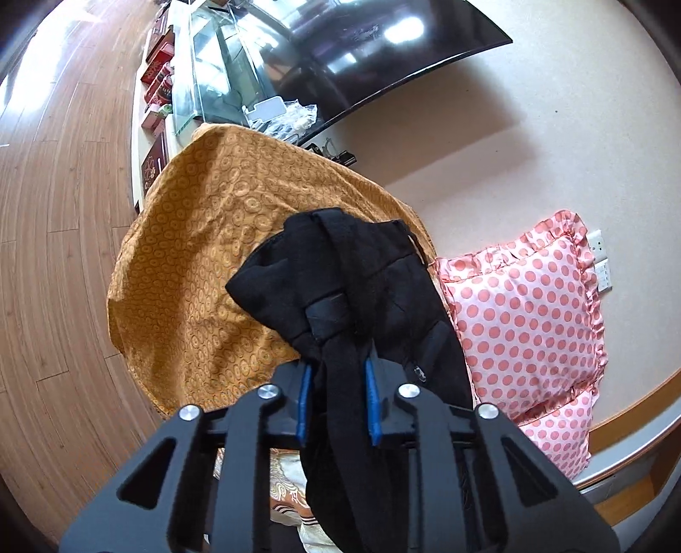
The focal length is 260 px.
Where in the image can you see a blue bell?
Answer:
I don't see the blue bell anywhere in the frame.
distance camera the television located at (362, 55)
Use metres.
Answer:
Around 0.525 m.
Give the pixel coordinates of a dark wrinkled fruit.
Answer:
I don't see the dark wrinkled fruit anywhere in the frame.
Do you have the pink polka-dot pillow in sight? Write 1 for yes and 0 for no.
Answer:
1
